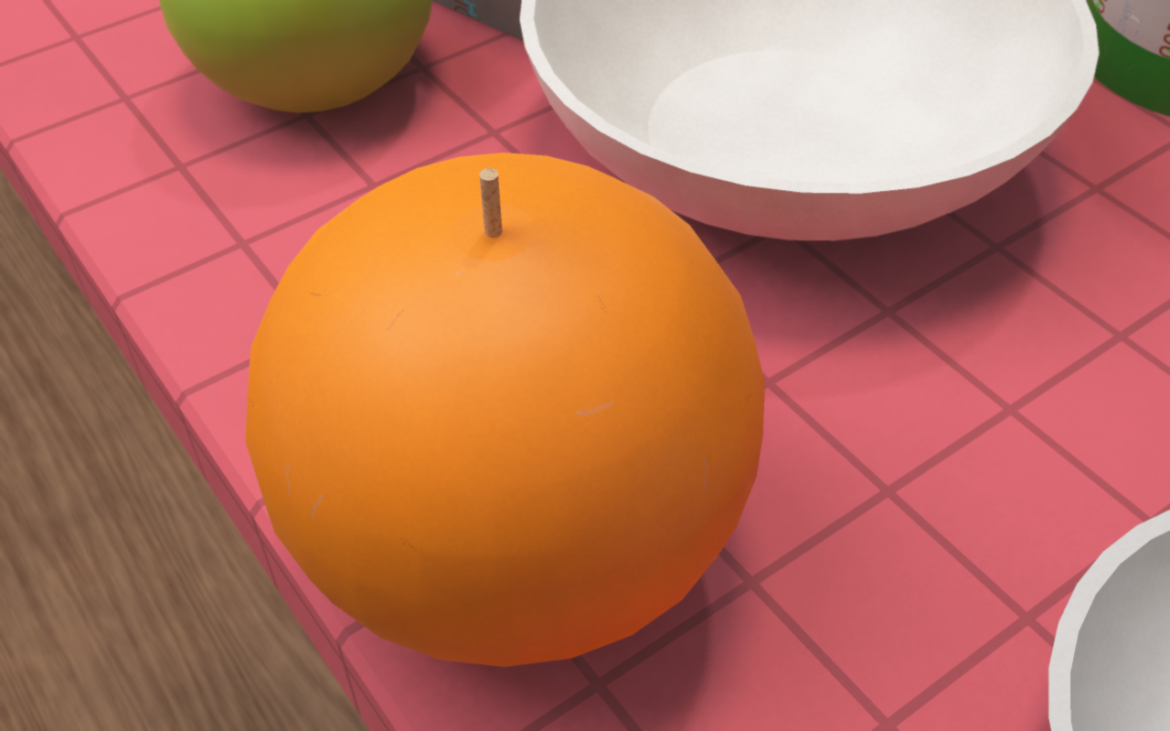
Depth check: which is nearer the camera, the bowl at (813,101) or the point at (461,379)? The point at (461,379).
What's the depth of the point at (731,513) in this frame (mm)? ~189 mm.
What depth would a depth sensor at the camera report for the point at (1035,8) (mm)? ~295 mm.
